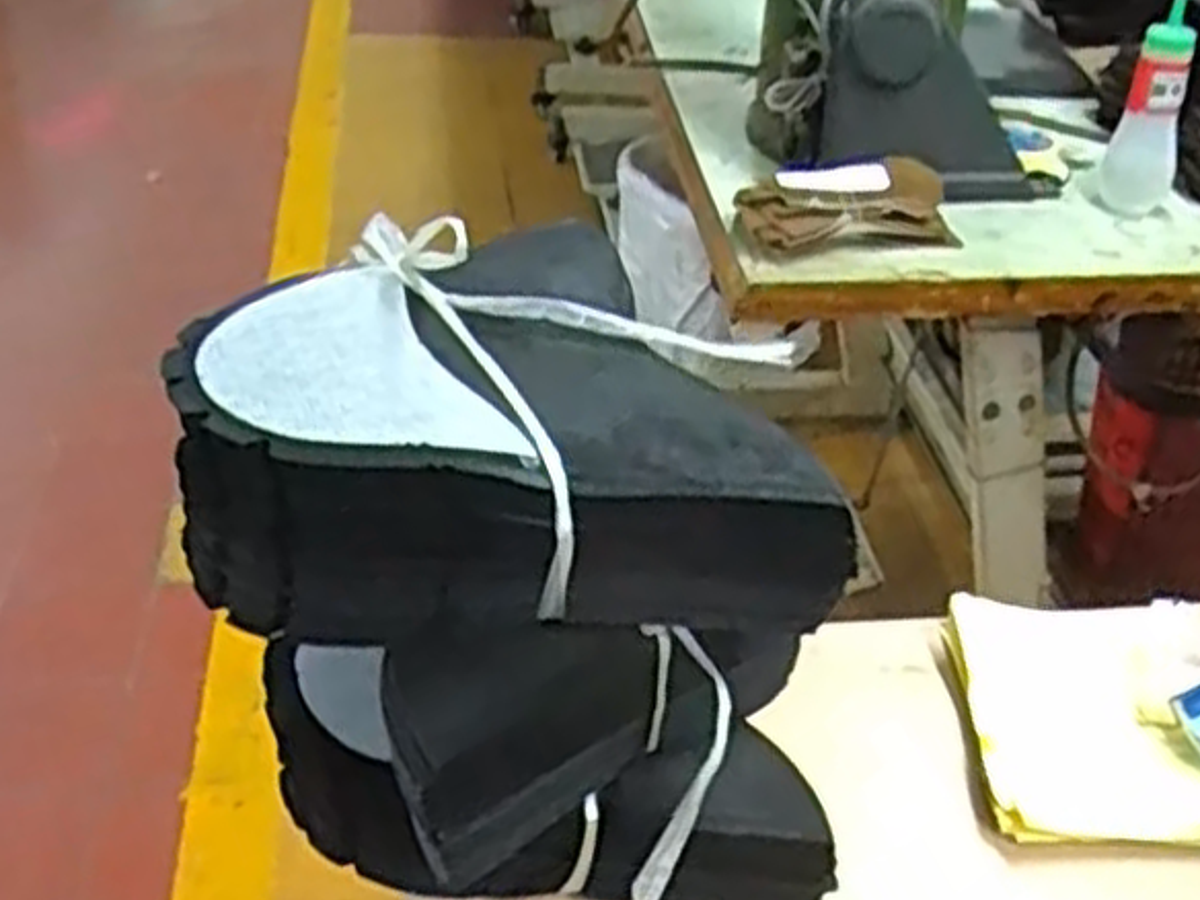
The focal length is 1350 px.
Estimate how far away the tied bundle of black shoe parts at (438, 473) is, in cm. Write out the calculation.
Opposite edges: (184, 528), (849, 507)
Actual span: about 27.5 cm
Span in the image = sqrt((849 - 184)^2 + (528 - 507)^2) = 665 px
Depth = focal length * actual span / span in the image = 1350 * 27.5 / 665 = 55.8 cm
